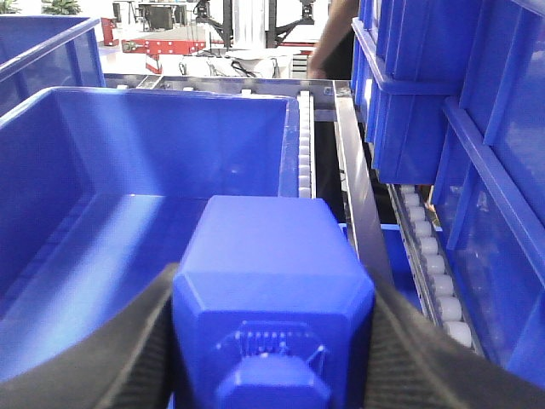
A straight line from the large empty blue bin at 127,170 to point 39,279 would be 19.5 cm long.
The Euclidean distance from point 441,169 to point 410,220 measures 8.9 cm.
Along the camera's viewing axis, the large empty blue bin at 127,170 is 63.8 cm out.
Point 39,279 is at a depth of 51.5 cm.
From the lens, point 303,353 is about 8.1 cm away.
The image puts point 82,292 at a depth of 49.8 cm.
